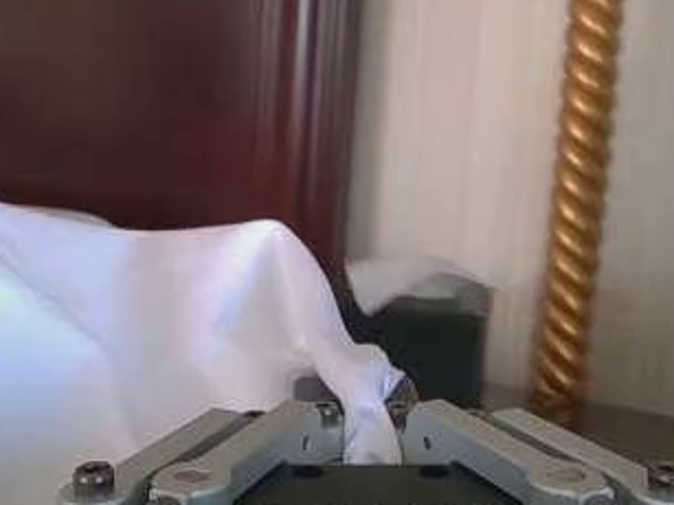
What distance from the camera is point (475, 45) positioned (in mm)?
834

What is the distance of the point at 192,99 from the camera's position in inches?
30.69

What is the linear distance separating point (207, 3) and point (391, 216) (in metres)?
0.284

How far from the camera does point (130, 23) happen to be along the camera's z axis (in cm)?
79.0

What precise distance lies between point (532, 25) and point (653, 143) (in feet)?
0.514

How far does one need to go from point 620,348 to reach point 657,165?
175 millimetres

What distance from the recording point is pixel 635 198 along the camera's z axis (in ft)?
2.612

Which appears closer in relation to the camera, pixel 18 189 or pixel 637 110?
pixel 637 110

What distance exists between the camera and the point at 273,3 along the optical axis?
0.735 metres

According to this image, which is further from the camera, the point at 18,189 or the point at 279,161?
the point at 18,189

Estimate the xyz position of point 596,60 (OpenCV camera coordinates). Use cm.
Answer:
(20.8, -15.5, 68.7)

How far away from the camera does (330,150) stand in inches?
29.64

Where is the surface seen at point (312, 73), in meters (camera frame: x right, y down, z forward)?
(-0.021, -0.156, 0.739)

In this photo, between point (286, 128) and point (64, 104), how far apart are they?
24.0cm

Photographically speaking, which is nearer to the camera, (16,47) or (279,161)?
(279,161)

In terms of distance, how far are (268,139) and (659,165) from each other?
1.160ft

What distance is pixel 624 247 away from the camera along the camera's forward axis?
31.73 inches

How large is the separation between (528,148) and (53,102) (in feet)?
1.527

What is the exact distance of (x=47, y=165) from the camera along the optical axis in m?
0.844

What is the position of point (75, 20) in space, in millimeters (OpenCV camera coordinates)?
(-254, -225, 813)

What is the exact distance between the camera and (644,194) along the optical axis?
31.17 inches
